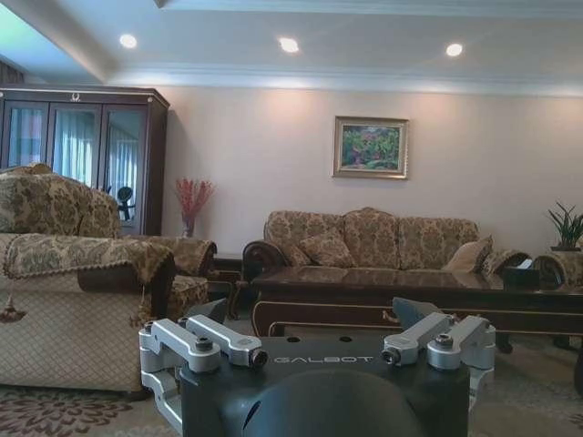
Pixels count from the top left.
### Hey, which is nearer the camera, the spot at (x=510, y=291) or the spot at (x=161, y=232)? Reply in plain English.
The spot at (x=510, y=291) is closer to the camera.

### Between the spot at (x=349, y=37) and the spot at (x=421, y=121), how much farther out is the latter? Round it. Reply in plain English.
Just about 59cm.

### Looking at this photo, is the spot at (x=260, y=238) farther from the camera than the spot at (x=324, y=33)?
yes

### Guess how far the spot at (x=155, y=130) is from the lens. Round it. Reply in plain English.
Looks like 354cm.

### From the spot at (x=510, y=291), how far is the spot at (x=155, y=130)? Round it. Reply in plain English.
Somewhere around 327cm.

